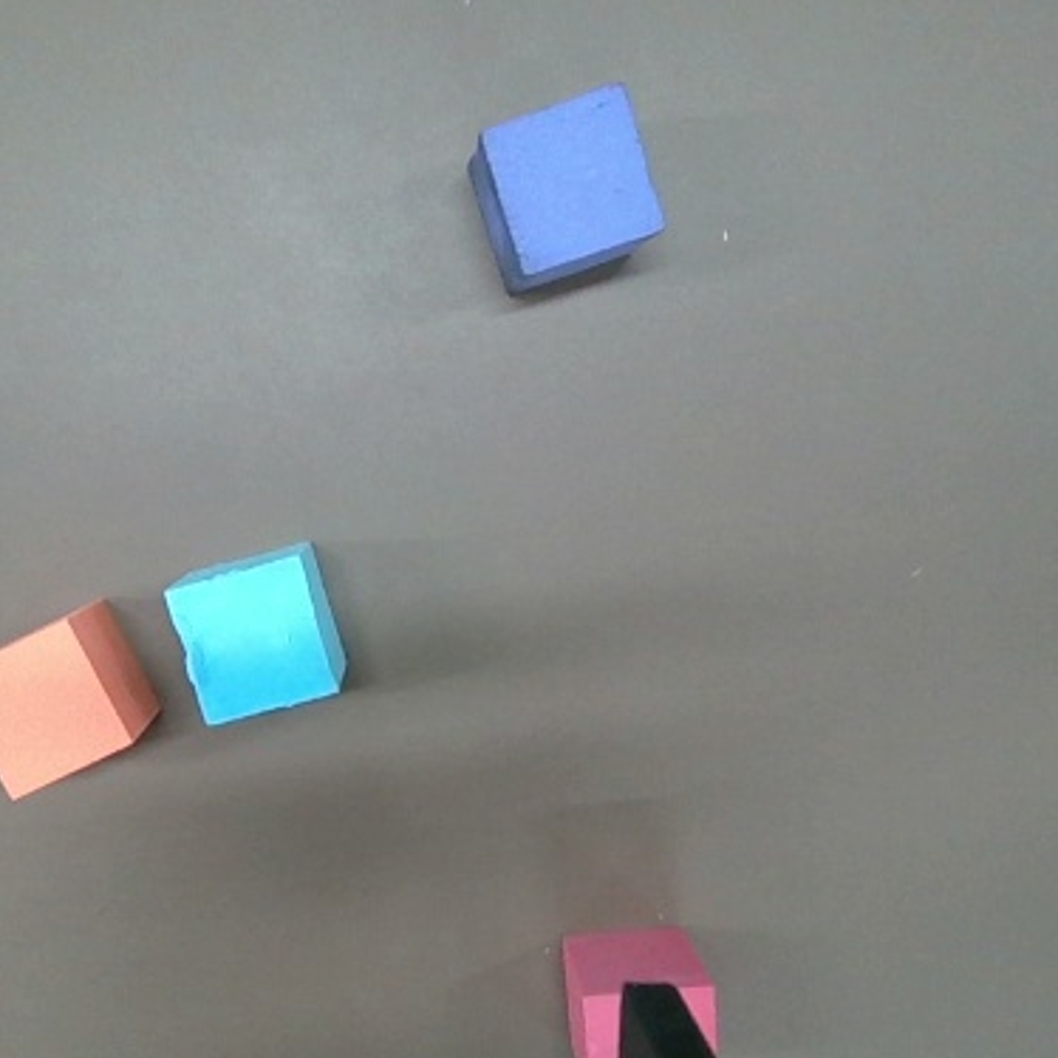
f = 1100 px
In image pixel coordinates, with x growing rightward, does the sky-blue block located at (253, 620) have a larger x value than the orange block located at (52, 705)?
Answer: yes
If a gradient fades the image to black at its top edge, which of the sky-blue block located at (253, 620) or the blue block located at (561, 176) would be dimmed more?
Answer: the blue block
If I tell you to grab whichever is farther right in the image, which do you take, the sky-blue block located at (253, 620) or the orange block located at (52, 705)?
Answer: the sky-blue block
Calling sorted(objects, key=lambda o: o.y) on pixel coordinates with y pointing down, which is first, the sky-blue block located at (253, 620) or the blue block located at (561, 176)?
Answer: the blue block
